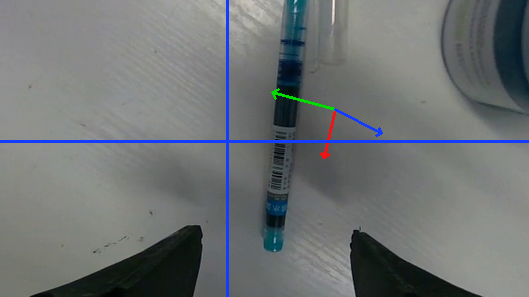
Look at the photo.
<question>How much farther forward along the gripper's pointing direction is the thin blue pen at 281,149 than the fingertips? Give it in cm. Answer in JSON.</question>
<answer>{"result_cm": 3}</answer>
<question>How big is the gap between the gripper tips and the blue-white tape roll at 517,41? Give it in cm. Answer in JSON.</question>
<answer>{"result_cm": 11}</answer>
